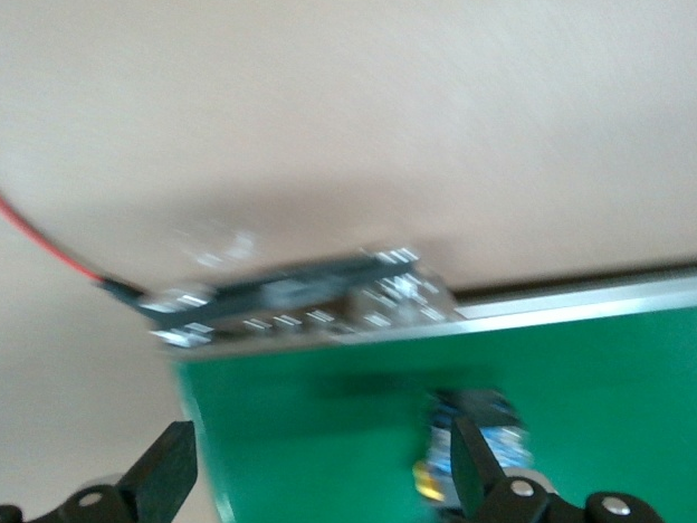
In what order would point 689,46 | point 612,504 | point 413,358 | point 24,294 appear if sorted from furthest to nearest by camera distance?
point 24,294 → point 689,46 → point 413,358 → point 612,504

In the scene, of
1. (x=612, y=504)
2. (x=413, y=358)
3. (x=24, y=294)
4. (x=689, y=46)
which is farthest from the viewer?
(x=24, y=294)

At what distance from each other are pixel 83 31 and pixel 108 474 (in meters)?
0.28

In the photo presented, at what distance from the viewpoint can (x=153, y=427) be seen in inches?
11.21

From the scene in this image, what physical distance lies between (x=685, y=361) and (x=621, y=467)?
0.06 metres

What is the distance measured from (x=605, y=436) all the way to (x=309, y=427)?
136mm

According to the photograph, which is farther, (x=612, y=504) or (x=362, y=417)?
(x=362, y=417)

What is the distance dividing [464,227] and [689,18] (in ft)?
0.47

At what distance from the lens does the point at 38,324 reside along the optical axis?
0.27 m

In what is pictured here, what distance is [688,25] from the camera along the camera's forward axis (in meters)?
0.21

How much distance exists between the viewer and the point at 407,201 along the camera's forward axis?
0.24 m

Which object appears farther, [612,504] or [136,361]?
[136,361]

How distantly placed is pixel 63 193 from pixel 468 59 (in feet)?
0.75

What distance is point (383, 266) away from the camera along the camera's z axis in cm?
20.6

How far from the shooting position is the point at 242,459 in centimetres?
20.7

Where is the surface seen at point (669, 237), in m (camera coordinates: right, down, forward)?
(0.179, -0.013, 0.237)

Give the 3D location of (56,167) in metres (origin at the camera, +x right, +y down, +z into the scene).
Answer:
(-0.160, -0.052, 0.238)

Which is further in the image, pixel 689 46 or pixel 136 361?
pixel 136 361

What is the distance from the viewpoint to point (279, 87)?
222 mm

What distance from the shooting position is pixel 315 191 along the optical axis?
0.24 m

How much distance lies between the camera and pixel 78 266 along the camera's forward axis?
9.99 inches

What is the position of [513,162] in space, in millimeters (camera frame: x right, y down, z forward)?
(87, -52, 228)

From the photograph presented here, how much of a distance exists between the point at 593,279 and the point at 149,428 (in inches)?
11.55
